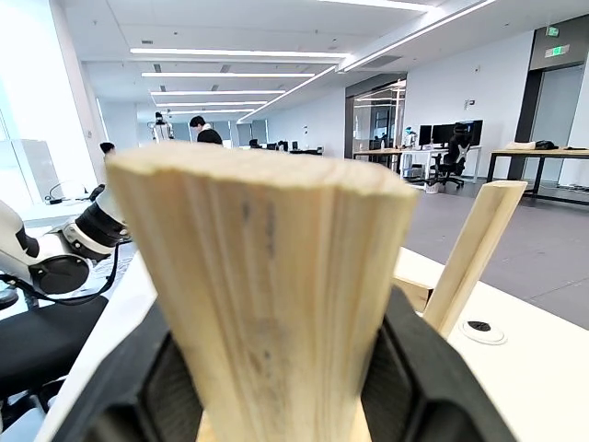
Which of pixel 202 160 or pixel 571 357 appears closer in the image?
pixel 202 160

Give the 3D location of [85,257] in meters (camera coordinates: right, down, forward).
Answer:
(-0.275, 0.015, 0.378)

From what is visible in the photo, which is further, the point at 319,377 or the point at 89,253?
the point at 89,253

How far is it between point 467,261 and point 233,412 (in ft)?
0.68

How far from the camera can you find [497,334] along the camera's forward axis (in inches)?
14.94

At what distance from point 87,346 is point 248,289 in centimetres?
50.0

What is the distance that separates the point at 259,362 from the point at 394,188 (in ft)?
0.15

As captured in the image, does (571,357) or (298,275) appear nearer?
(298,275)

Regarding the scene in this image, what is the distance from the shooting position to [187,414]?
0.209 ft

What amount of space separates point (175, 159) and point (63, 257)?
428mm

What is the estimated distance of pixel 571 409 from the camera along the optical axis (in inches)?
10.61

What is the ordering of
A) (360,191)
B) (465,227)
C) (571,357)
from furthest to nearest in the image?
(571,357) → (465,227) → (360,191)

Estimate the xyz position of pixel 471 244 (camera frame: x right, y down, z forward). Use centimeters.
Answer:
(13.4, -0.1, 20.5)

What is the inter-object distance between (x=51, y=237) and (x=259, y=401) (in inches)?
17.33

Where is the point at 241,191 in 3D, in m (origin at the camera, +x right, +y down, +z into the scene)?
(-0.008, -0.009, 0.046)

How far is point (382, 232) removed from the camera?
5.3 cm

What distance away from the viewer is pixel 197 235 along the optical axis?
5.0 cm

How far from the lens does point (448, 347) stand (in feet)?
0.19

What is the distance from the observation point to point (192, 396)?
0.219 ft

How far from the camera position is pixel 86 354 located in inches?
16.18

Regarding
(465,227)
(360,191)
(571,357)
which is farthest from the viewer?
(571,357)

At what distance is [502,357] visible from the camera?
0.34 metres

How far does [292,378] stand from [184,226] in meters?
0.04
